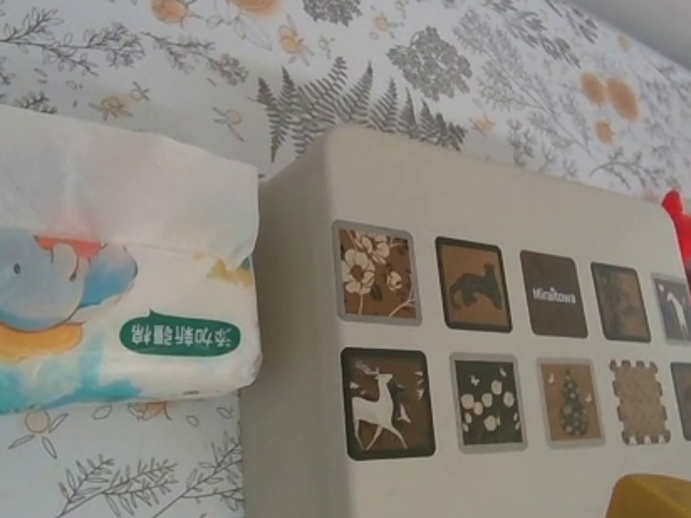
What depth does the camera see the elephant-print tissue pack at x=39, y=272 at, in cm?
20.6
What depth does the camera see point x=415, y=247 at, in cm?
27.2
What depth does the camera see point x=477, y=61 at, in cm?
48.2
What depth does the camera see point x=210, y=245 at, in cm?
24.1
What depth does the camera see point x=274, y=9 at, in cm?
38.2
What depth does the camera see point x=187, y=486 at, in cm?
27.4
